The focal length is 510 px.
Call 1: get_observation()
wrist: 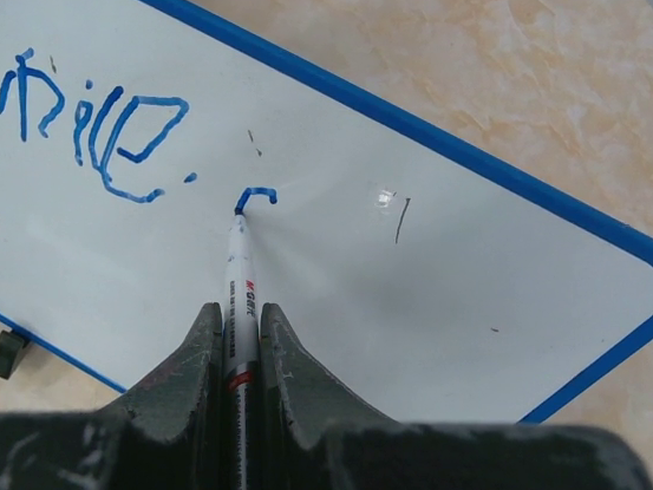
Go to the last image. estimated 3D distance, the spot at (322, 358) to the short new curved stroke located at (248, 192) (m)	0.082
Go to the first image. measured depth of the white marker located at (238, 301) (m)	0.135
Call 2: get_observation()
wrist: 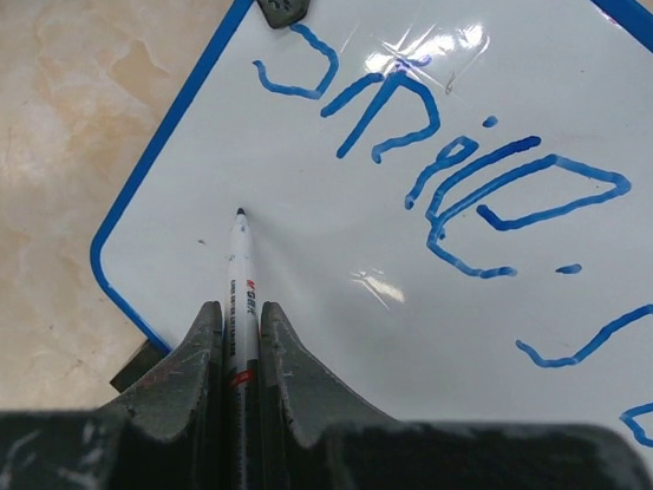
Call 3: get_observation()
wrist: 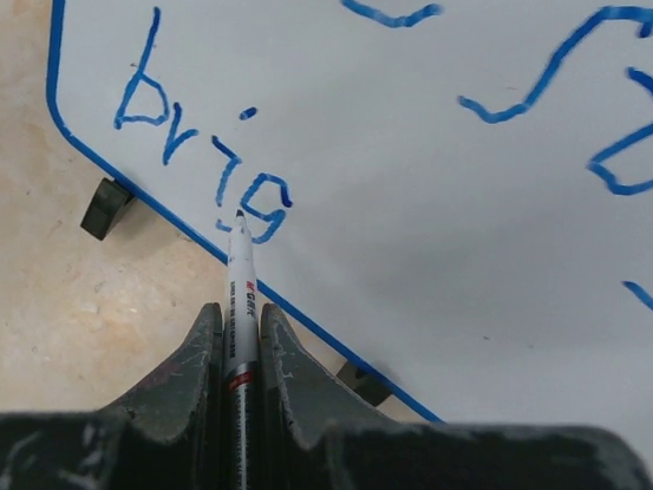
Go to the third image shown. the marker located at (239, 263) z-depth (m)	0.156
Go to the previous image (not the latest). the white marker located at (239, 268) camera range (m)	0.156
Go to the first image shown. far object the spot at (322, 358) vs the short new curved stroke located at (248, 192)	spot at (322, 358)
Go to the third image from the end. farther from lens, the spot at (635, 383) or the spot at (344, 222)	spot at (635, 383)
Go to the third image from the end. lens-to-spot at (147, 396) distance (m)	0.076
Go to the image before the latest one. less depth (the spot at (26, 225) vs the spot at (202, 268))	spot at (202, 268)
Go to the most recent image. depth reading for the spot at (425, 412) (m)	0.235
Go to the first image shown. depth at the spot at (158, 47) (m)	0.172
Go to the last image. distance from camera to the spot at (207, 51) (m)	0.175
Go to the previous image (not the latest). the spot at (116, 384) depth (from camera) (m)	0.238
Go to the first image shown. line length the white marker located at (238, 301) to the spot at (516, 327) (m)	0.111
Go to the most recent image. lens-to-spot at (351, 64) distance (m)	0.159
